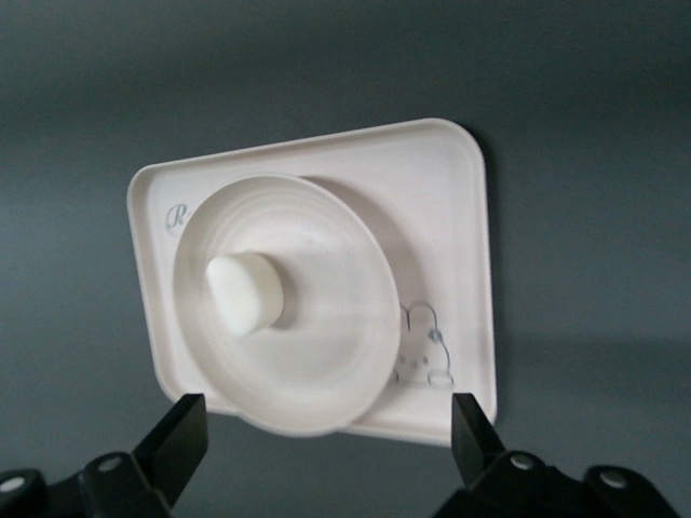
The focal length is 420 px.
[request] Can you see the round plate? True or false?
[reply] True
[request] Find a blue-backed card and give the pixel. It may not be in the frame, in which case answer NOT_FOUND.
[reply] NOT_FOUND
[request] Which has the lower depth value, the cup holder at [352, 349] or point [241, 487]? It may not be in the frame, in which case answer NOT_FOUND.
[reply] NOT_FOUND
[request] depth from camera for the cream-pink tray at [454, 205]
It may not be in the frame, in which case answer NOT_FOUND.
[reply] Looks like 268 millimeters.
